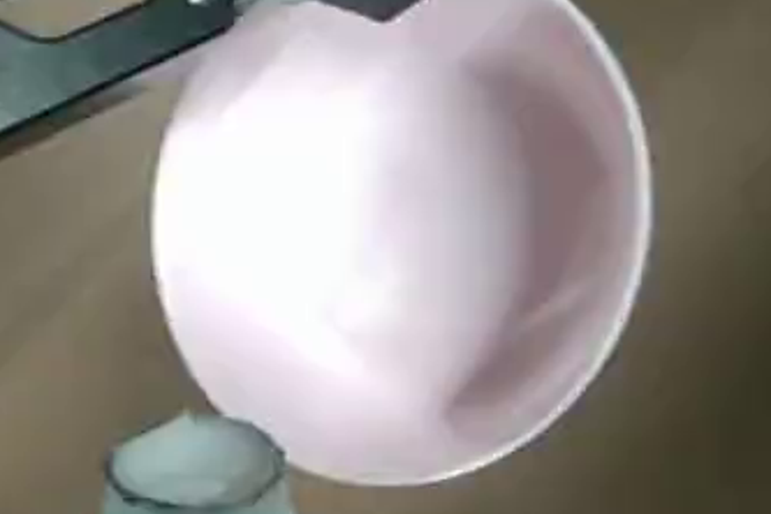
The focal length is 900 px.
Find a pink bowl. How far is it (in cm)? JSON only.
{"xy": [404, 214], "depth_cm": 24.4}
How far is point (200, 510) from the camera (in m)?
0.121
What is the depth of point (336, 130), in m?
0.242
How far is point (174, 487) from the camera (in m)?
0.126
